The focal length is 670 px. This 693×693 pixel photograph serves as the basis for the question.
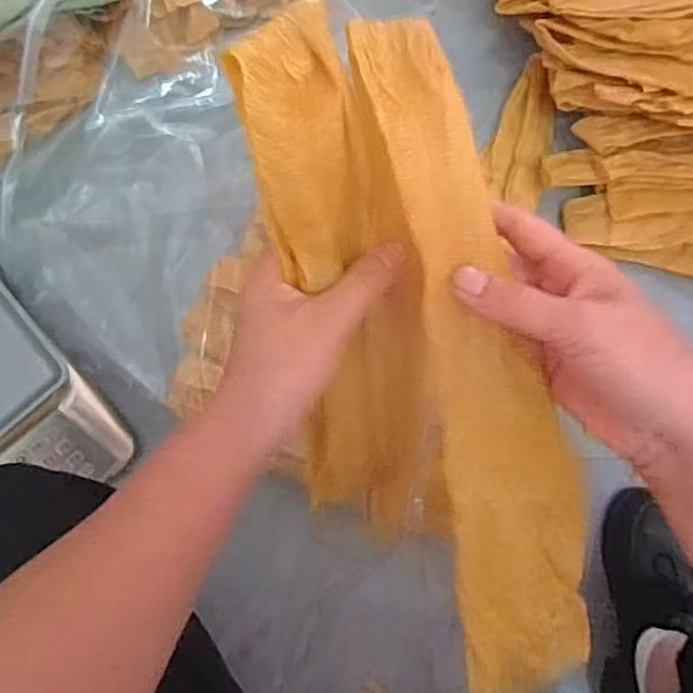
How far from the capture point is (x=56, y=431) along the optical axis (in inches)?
29.51

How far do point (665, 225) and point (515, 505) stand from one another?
2.125 ft

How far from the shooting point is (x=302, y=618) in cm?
79.5

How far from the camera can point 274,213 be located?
30.9 cm

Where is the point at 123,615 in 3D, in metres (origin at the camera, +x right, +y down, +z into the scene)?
(-0.099, 0.113, 0.306)

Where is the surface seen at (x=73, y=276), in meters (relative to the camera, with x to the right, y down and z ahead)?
(-0.352, -0.095, 0.819)

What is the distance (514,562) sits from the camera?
35.3 cm

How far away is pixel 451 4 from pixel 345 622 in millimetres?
863

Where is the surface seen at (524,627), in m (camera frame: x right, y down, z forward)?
(0.082, 0.129, 0.358)

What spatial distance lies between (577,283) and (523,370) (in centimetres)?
5.1

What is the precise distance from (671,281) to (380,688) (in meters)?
0.593

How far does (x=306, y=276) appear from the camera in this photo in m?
0.332

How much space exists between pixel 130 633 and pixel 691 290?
80.7cm

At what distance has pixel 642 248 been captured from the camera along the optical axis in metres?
0.877

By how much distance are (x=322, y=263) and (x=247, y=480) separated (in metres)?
0.111

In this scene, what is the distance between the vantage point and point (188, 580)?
0.331 m

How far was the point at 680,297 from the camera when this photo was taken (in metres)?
0.885

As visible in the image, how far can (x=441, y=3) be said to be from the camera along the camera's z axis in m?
0.980
